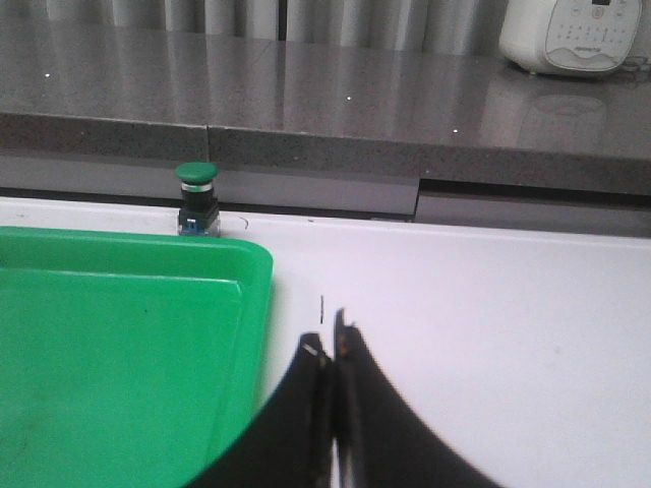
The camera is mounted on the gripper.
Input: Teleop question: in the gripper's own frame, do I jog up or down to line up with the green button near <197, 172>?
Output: Down
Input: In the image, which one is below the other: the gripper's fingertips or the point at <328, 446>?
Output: The point at <328, 446>
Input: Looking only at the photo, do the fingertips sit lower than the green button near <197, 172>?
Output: Yes
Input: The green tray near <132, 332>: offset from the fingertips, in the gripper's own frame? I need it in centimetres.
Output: 14.1 centimeters left, 12.5 centimeters down, 21.6 centimeters forward
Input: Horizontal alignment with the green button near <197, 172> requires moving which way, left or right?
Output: Left
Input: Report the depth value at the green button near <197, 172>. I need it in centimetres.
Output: Around 45.3 centimeters
